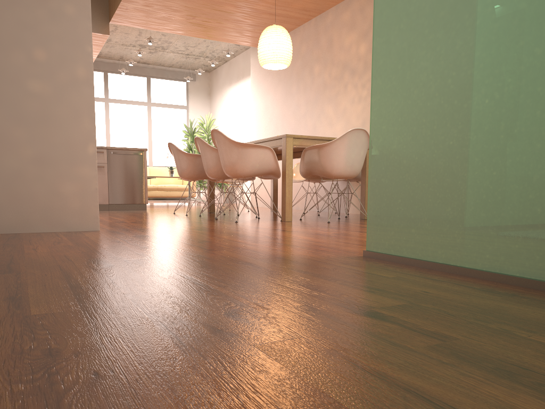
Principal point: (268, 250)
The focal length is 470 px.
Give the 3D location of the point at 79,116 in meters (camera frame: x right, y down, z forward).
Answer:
(-1.29, -0.91, 3.20)

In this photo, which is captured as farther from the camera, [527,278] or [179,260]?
[179,260]

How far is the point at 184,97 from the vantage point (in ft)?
39.9

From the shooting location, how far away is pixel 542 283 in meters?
1.37

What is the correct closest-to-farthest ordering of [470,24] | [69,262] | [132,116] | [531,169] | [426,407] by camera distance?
1. [426,407]
2. [531,169]
3. [470,24]
4. [69,262]
5. [132,116]

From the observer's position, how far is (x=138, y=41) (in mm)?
9884

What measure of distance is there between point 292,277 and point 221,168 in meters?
3.60

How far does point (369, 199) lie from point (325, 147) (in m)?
2.40

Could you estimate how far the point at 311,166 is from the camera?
455 centimetres

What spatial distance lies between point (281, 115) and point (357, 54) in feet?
6.66

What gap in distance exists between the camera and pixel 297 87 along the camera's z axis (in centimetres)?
734

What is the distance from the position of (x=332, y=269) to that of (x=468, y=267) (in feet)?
1.51

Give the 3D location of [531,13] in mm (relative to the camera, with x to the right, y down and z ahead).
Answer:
(762, -687, 1362)

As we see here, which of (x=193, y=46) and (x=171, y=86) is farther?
(x=171, y=86)

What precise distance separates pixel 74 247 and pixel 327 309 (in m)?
1.63

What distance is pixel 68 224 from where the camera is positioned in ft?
10.6

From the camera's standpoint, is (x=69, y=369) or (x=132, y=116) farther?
(x=132, y=116)

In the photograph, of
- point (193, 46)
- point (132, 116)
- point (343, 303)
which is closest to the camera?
point (343, 303)

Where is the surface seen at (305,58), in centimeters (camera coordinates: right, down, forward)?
(55, -289, 708)

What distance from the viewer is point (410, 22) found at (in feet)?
5.82

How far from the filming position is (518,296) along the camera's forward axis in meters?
1.29

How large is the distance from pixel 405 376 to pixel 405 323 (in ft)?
1.00

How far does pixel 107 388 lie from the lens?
0.67 m
